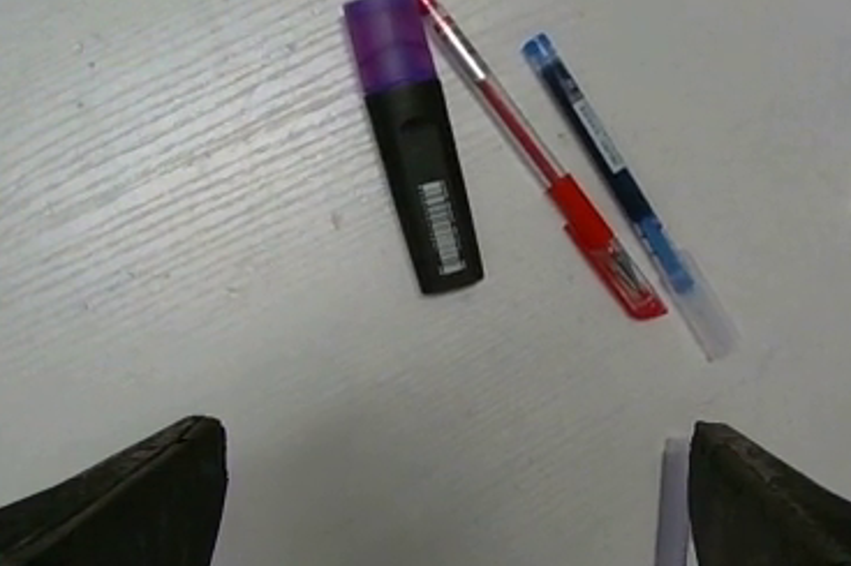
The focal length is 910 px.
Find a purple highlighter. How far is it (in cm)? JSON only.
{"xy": [405, 112], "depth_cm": 31.4}
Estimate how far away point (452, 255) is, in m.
0.324
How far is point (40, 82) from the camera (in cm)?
30.1
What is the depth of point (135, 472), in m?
0.116
